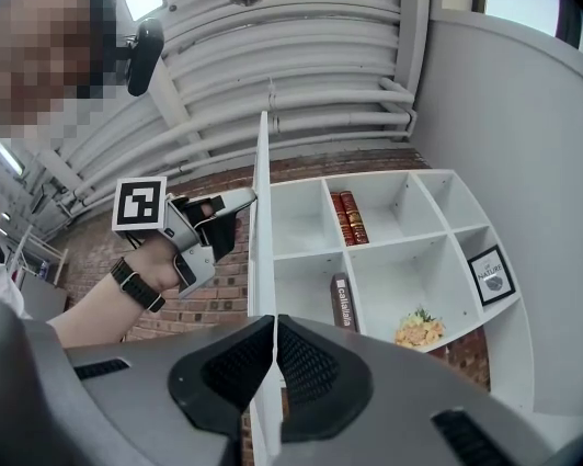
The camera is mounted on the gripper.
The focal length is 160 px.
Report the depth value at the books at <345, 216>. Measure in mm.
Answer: Around 609 millimetres
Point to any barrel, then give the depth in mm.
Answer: Not in this picture
